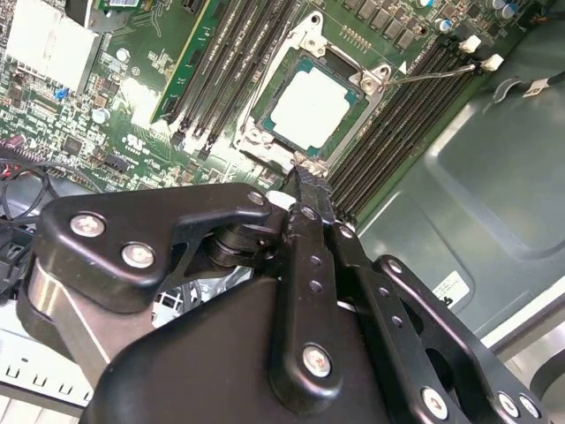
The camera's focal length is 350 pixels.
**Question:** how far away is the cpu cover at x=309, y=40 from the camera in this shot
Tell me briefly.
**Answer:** Somewhere near 8.5 in.

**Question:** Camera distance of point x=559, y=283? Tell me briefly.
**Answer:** 5.1 in or so.

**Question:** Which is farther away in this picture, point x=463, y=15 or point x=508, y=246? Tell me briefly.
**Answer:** Point x=463, y=15 lies farther out.

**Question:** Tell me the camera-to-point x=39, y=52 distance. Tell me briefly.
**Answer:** Roughly 8.4 in from the viewpoint.

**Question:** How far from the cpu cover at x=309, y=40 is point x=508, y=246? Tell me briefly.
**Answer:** Straight line: 6.3 in.

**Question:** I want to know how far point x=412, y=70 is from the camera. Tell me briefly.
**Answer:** Somewhere near 9.1 in.

